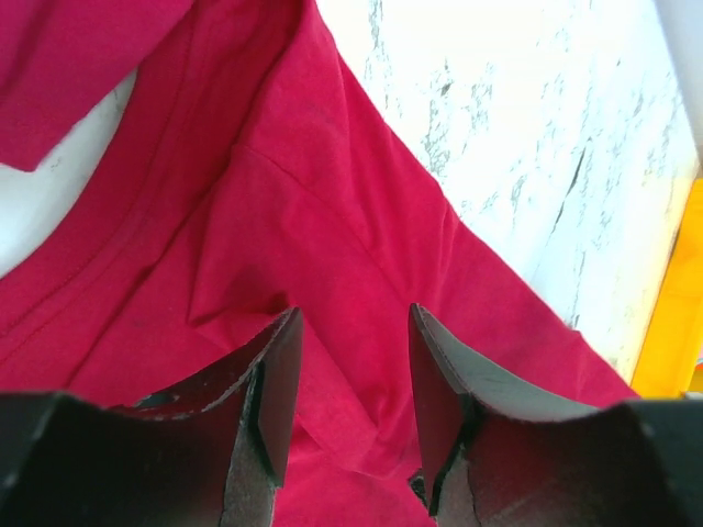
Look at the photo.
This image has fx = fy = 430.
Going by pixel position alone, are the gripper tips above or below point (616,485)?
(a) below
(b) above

(b)

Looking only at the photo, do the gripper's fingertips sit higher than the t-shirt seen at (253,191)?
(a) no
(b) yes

(a)

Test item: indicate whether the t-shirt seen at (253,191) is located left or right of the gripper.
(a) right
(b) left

(b)

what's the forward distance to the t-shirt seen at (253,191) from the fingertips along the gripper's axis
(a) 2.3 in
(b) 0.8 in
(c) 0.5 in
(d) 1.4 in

(a)

